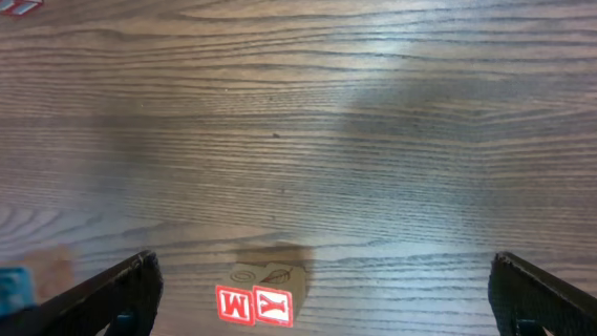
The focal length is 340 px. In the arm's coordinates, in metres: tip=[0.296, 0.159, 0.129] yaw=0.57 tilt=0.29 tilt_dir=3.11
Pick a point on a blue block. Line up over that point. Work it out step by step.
Blue block: at (13, 297)
Where the gripper would land: (375, 146)
Offset right in the picture ~ -0.187 m
Offset up in the picture ~ -0.075 m
Picture right, in the arm's axes = (cos(yaw), sin(yaw)) = (cos(0.57), sin(0.57)) = (0.842, 0.540)
Picture up, in the arm's axes = (-sin(yaw), cos(yaw)) = (-0.540, 0.842)
Move = offset right * picture right + offset up * picture up = -0.187 * (0.842, 0.540) + (-0.075) * (-0.540, 0.842) = (-0.117, -0.164) m
New position = tip + move = (0.296, 0.159) + (-0.117, -0.164) = (0.179, -0.005) m
Distance to move = sqrt((-0.117)**2 + (-0.164)**2) = 0.201 m
Lined up already (within 0.02 m)? 0.201 >= 0.02, so no
